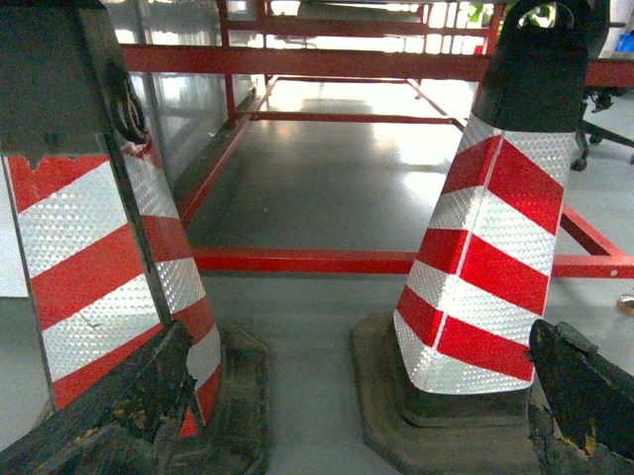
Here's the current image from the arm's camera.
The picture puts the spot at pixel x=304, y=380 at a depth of 0.775 metres.
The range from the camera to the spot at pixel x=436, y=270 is 0.607 metres.
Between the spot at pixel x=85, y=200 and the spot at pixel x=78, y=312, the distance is 0.136 metres.
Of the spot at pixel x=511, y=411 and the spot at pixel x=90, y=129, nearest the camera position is the spot at pixel x=90, y=129.
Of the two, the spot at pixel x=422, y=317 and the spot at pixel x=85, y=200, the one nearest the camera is the spot at pixel x=85, y=200.
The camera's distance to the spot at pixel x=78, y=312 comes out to 0.453 metres.
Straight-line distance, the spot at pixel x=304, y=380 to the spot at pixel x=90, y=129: 0.572 metres.
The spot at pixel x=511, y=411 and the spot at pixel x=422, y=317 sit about 0.226 metres from each other.
